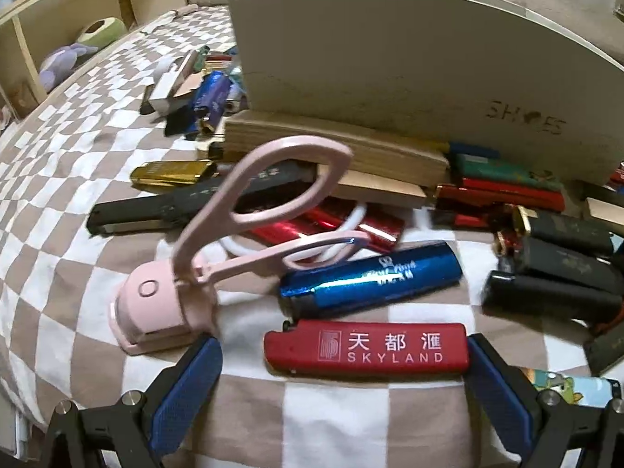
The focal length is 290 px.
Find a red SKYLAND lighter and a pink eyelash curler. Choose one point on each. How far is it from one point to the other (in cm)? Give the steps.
Red SKYLAND lighter: at (329, 348), depth ~ 10.1 cm
Pink eyelash curler: at (166, 302), depth ~ 9.9 cm
Difference across the image ~ 6.7 cm
Depth difference = 10.1 - 9.9 = 0.2 cm
Total distance = sqrt(difference across the image**2 + depth difference**2) = sqrt(6.7**2 + 0.2**2) = 6.7 cm
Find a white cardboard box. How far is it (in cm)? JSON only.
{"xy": [409, 57], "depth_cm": 12.1}
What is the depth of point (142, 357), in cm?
10.1
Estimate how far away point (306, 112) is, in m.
0.16
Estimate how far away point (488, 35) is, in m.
0.10
